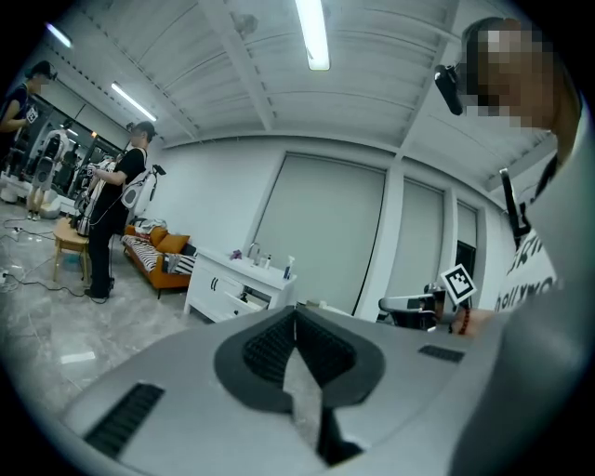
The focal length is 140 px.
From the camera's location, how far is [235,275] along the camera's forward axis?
3.932 feet

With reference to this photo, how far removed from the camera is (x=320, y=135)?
5.513 feet

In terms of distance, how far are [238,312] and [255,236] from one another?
1.175m

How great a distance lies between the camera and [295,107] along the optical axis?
1.496 m

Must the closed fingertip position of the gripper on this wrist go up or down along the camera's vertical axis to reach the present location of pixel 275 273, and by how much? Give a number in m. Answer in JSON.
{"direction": "down", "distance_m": 0.346}

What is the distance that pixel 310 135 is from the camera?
172.8 centimetres

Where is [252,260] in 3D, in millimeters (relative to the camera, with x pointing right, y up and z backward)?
(-520, -280, -1652)

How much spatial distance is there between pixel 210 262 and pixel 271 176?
1.395 meters

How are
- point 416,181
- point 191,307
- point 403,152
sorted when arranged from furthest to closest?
point 416,181 > point 403,152 > point 191,307

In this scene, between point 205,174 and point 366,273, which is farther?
point 205,174

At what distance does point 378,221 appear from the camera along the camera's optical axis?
166.3cm

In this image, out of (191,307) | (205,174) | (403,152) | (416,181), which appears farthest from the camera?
(205,174)

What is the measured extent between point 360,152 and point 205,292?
255.4cm

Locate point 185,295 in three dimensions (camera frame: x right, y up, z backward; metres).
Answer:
(-1.537, -0.806, -1.591)

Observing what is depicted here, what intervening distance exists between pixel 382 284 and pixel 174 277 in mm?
2453

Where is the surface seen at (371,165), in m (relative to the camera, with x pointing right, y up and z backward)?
(1.113, 1.053, -1.774)

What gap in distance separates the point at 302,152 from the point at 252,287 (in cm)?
202.4

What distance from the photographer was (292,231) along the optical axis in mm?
1852

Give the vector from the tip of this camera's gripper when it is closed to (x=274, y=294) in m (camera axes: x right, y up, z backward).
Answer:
(-0.177, -0.413, -0.993)

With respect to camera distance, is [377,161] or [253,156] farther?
[253,156]

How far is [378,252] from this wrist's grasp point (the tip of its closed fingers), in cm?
163.9

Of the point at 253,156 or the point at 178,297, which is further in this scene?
the point at 253,156

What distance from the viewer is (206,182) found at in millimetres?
2122

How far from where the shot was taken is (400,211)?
1472mm

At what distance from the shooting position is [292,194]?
1941 millimetres

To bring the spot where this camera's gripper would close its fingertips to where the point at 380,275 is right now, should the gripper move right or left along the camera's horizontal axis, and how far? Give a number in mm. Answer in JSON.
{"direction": "right", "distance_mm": 948}

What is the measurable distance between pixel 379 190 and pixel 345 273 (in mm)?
1243
